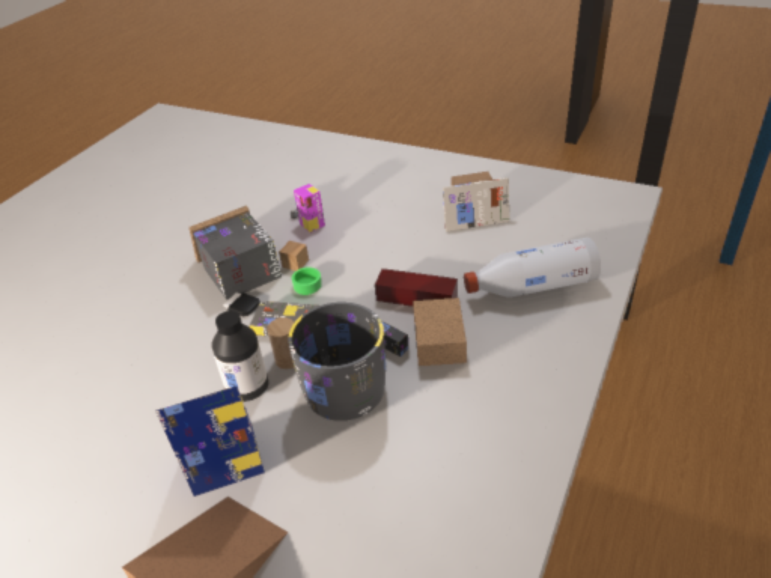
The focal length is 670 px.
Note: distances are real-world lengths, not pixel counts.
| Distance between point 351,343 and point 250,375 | 13.5 centimeters |
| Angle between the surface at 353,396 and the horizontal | 87 degrees |
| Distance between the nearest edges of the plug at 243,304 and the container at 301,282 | 5.4 centimeters |
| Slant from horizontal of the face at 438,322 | 0 degrees |
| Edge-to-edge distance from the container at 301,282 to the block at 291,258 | 1.7 centimeters |
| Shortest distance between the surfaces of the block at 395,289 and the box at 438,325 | 1.3 centimeters |
